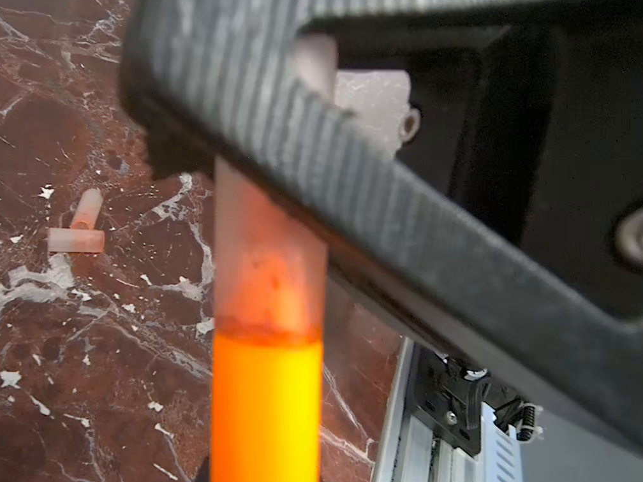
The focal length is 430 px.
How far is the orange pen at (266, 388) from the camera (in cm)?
5.9
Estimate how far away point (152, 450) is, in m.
0.25
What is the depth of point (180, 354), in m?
0.30
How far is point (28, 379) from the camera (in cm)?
24.1
